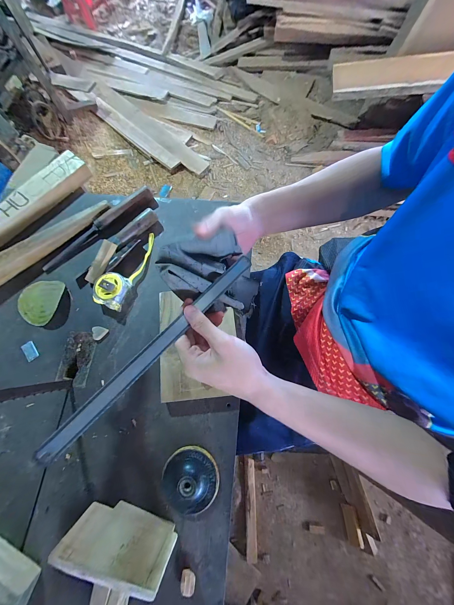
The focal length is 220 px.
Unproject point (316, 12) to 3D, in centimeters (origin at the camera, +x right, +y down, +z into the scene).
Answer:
(58.1, -187.5, 139.7)

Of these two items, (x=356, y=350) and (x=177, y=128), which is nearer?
(x=356, y=350)

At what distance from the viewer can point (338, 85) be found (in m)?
1.210

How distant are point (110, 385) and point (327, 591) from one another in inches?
50.89

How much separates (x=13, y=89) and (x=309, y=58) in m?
2.018

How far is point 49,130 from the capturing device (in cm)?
143.9

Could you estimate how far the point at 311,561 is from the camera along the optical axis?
881 millimetres

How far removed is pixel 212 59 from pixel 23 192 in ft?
7.496

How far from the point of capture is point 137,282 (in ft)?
1.527

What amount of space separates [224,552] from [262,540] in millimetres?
839

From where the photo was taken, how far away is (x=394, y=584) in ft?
2.711

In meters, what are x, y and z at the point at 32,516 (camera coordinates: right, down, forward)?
(-0.314, 0.345, 0.349)

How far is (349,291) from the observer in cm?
33.3

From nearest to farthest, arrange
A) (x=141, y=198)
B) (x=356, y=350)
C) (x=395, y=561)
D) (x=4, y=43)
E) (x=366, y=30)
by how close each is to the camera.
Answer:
(x=356, y=350) → (x=141, y=198) → (x=395, y=561) → (x=4, y=43) → (x=366, y=30)

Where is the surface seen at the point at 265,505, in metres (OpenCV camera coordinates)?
(0.161, 0.837, 0.892)

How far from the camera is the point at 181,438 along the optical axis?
0.372 m

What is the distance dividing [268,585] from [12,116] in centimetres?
261.3

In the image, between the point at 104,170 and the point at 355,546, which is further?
the point at 104,170

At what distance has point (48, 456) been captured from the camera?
200 mm

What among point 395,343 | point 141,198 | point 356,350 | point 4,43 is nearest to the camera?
point 395,343

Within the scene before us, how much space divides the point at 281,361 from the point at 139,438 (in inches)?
11.22

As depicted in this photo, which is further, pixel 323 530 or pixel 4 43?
pixel 4 43

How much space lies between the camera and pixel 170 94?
1707 millimetres
